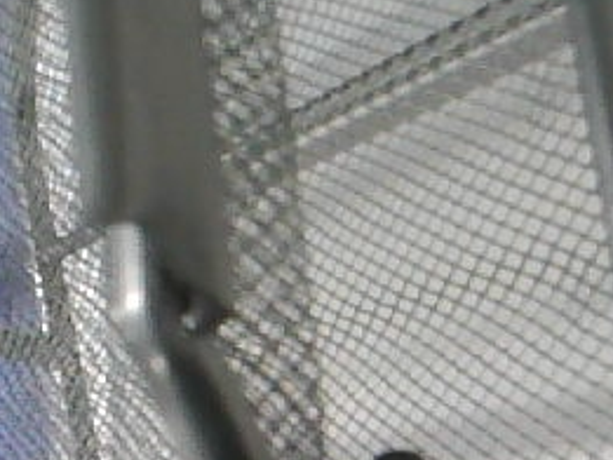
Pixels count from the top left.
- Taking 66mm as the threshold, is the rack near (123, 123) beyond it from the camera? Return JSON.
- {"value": true}
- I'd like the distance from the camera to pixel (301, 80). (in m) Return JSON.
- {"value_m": 0.277}
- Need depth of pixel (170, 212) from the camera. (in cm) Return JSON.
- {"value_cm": 8.2}
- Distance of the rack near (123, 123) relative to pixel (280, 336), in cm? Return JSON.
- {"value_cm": 3.3}
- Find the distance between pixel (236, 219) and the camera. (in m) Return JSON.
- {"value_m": 0.091}
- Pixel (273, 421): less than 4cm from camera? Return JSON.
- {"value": false}
